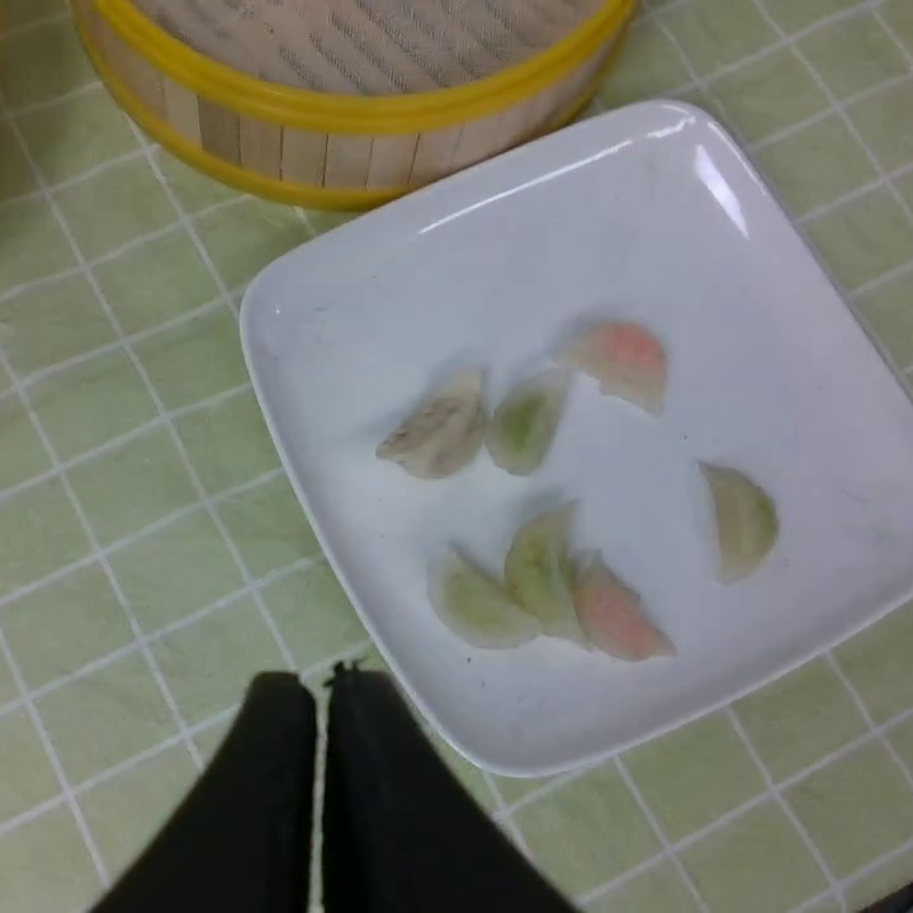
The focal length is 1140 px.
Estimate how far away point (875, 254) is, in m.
0.499
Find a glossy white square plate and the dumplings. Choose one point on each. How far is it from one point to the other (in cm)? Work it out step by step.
Glossy white square plate: pixel (852, 433), depth ≈ 46.7 cm
Dumplings: pixel (540, 572), depth ≈ 44.4 cm
Gap across the image ≈ 14.2 cm
Depth gap = 46.7 - 44.4 = 2.3 cm
Total distance = sqrt(gap across the image^2 + depth gap^2) = sqrt(14.2^2 + 2.3^2) = 14.4 cm
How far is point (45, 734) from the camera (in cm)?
42.9
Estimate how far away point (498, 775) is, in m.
0.410
